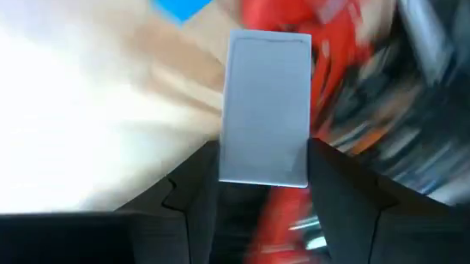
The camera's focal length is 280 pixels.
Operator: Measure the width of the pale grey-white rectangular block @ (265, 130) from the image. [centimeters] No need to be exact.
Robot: 3 centimeters
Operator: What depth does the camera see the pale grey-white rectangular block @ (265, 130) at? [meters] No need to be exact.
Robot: 0.11 meters
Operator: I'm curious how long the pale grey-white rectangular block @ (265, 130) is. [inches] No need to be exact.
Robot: 2 inches
